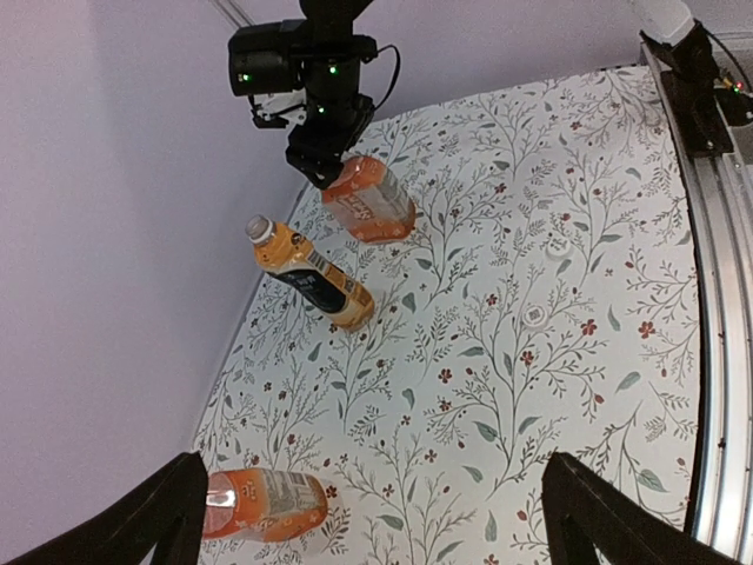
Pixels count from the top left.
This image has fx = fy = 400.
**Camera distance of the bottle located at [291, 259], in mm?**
435 mm

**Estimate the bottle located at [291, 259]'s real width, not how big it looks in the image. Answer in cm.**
5.2 cm

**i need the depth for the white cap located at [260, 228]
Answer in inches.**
16.5 in

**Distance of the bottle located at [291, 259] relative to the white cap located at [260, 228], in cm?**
4.8 cm

